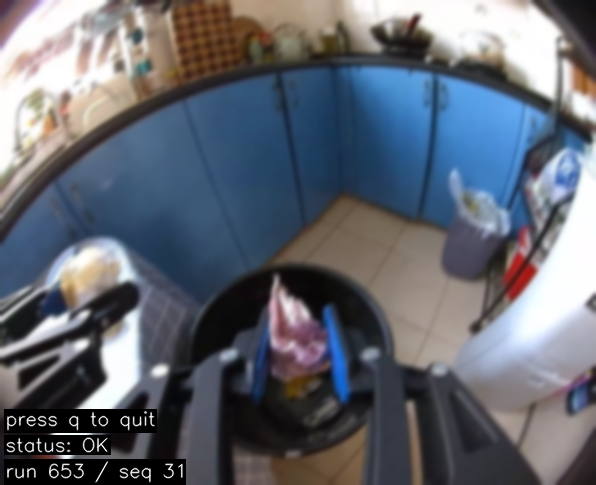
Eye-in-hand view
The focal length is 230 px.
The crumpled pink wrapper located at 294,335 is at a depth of 10.0 centimeters.
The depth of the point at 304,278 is 28.9 centimeters.
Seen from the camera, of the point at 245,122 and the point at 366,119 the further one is the point at 366,119.
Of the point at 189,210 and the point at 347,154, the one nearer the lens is the point at 189,210.
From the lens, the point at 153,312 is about 19.3 centimeters away.
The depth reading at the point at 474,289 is 74.8 centimeters.
